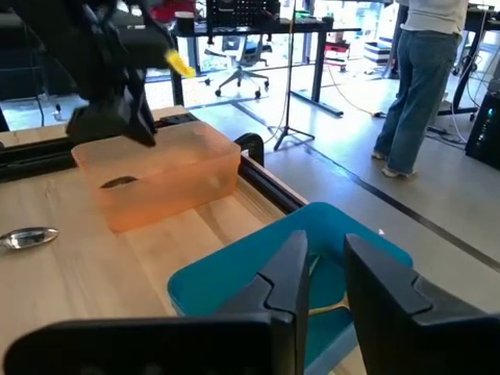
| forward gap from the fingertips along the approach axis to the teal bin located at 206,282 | 0.15 meters |
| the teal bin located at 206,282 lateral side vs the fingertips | left |
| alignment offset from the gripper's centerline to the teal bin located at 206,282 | 0.10 meters left / 0.13 meters down |
